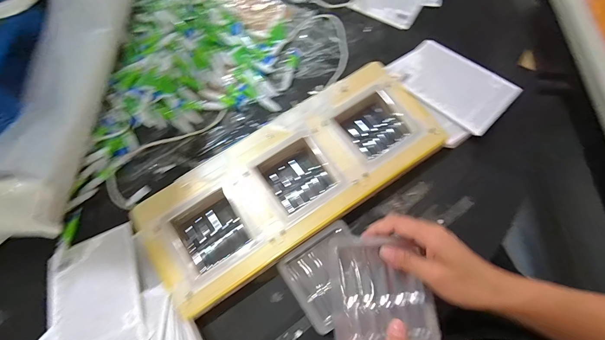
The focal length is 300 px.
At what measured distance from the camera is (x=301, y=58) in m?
0.536

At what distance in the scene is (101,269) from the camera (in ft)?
1.357

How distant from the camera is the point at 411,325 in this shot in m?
0.307

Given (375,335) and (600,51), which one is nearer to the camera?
(375,335)

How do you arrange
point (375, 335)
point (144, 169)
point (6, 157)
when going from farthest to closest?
point (144, 169), point (6, 157), point (375, 335)

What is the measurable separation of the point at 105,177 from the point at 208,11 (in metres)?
0.325

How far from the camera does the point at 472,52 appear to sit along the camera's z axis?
1.998 feet

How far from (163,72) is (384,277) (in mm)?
460

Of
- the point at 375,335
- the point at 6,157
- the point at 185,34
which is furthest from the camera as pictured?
the point at 185,34

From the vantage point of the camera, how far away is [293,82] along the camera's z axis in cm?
51.6

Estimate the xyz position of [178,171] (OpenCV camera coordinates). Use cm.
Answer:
(-19.2, 0.2, 47.4)

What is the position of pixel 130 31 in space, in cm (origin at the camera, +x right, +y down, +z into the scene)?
(-30.4, -24.5, 53.9)

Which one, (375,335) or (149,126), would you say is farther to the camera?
(149,126)

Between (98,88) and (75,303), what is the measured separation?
1.018ft

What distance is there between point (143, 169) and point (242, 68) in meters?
0.227

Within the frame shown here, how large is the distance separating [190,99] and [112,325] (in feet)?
1.098

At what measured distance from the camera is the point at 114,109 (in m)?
0.491

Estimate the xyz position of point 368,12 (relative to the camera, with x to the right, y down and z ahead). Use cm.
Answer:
(12.3, -29.6, 57.3)

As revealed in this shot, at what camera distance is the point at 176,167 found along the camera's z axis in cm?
47.6

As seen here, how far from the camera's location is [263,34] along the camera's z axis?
1.756ft

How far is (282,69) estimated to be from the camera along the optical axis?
51.7 centimetres

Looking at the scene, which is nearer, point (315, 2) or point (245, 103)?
point (245, 103)

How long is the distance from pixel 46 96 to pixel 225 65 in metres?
0.252
